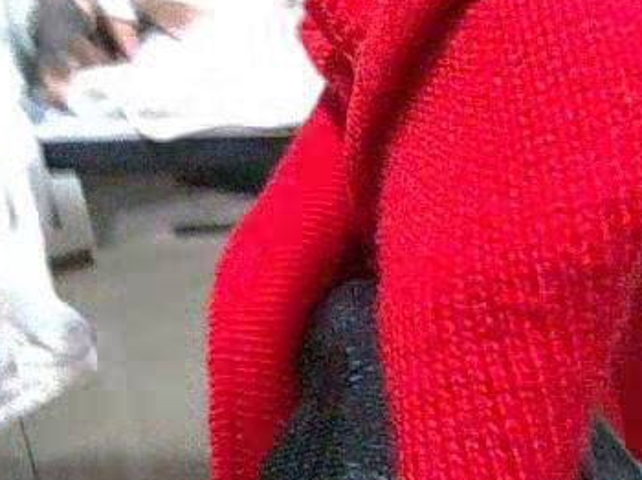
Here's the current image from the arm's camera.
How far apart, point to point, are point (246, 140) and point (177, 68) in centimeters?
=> About 8.6 cm
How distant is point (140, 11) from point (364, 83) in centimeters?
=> About 43.7 cm
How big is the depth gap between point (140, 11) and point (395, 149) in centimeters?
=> About 40.4 cm
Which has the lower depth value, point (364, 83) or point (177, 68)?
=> Point (364, 83)
